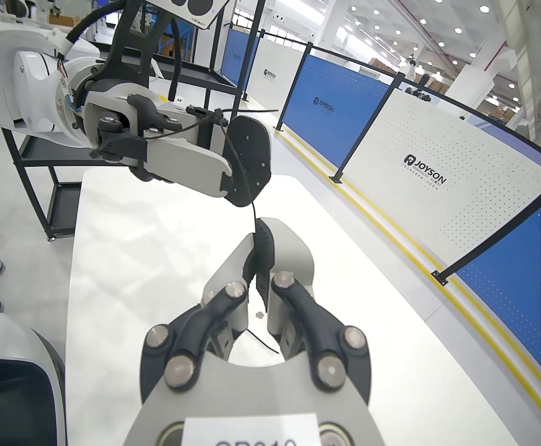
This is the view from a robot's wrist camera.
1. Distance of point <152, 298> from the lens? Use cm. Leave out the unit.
27.7
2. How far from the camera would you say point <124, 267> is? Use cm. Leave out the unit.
29.1
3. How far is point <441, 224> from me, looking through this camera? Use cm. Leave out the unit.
103.6
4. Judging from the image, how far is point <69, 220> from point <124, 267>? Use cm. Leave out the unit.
82.9
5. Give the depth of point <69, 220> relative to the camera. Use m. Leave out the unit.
0.834
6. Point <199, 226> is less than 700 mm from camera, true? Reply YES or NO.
YES
